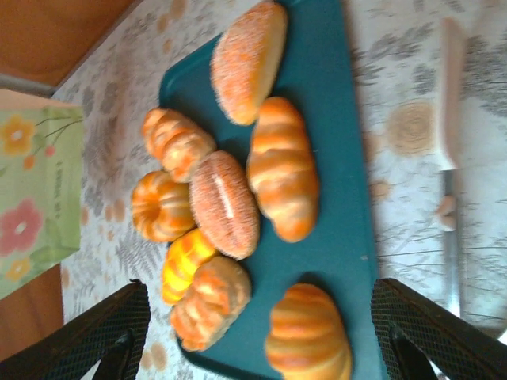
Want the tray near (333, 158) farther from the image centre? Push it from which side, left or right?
left
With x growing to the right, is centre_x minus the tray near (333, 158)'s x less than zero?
yes
